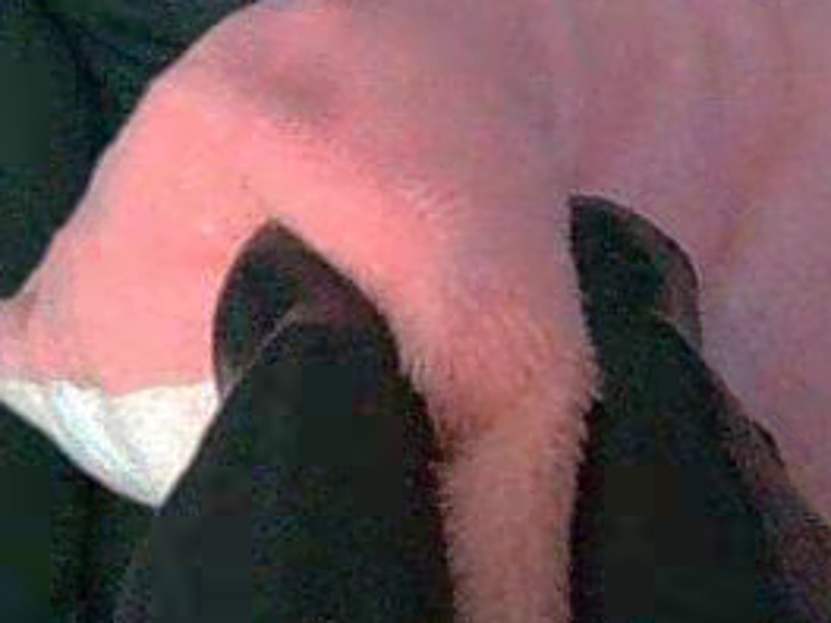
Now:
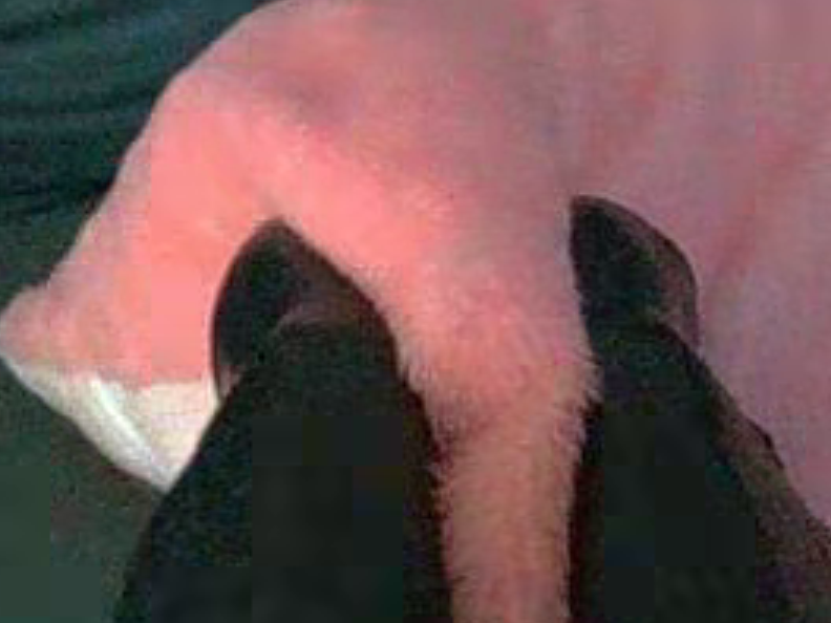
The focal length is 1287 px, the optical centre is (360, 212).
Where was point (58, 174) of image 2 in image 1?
hidden
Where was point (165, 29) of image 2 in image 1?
hidden
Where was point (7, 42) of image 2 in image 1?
hidden
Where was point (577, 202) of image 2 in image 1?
on the gripper
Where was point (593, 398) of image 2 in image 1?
on the gripper
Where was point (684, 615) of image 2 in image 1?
on the gripper
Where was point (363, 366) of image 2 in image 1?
on the gripper
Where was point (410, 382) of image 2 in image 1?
on the gripper
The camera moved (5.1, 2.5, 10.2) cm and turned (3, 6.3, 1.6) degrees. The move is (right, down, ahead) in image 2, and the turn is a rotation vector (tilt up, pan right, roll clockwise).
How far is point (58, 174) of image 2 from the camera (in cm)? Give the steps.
In image 1: hidden, so can't triangulate
Estimated depth ≈ 51.9 cm
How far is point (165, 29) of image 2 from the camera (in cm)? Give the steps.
In image 1: hidden, so can't triangulate
Estimated depth ≈ 50.8 cm
